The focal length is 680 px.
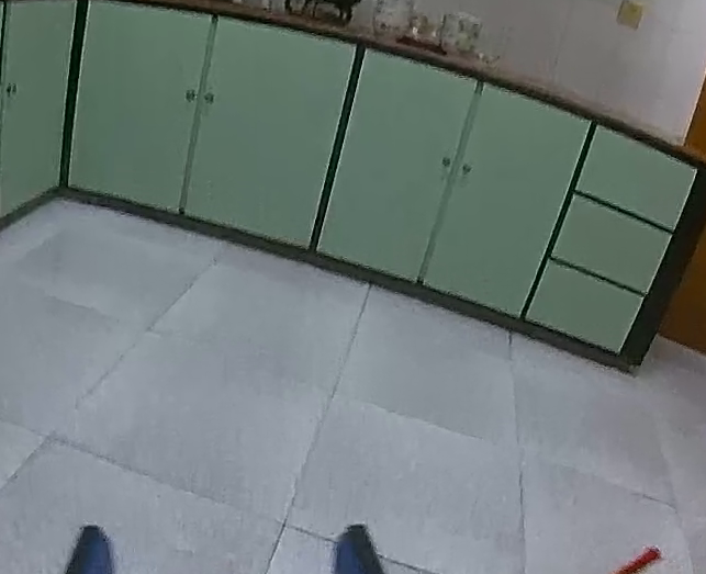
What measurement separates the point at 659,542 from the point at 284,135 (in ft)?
5.225

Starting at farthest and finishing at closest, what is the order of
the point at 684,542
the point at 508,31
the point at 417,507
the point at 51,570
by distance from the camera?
1. the point at 508,31
2. the point at 684,542
3. the point at 417,507
4. the point at 51,570

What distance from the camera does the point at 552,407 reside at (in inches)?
73.93

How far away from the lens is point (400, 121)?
6.694ft

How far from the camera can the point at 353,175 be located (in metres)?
2.135

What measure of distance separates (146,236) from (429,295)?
962 mm

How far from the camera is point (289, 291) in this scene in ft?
6.781

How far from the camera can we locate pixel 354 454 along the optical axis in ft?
4.718

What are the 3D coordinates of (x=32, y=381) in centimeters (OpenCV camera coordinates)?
(-69.3, 19.6, 134.2)

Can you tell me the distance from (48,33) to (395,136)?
113.0 cm

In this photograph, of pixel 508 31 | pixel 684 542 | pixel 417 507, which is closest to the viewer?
pixel 417 507

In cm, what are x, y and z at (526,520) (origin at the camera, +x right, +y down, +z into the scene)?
(40.0, 49.9, 140.5)

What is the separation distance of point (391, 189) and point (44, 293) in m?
1.094

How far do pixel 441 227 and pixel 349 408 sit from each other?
0.793 metres

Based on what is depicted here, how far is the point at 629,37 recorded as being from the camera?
2.300 meters

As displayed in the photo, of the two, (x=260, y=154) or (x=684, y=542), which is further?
(x=260, y=154)

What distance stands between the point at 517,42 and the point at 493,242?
2.697ft

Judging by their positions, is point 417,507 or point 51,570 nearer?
point 51,570

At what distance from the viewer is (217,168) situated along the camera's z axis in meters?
2.189

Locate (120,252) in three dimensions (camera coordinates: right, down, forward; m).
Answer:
(-0.715, -0.116, 2.014)

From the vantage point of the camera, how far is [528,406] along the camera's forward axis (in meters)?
1.848

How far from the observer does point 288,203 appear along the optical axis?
2203 millimetres

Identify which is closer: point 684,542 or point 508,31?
point 684,542
